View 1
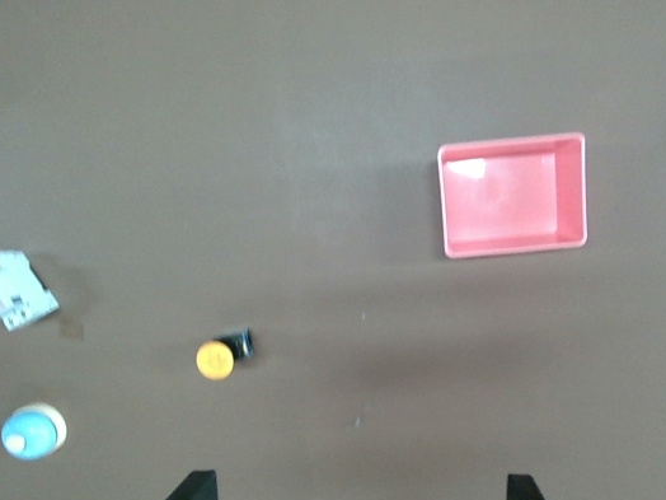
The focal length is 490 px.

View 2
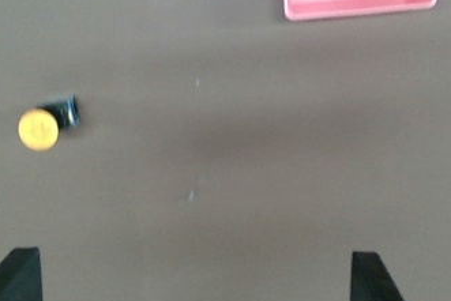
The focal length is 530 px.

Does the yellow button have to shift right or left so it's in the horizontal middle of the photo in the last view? Right.
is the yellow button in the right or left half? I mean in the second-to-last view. Left.
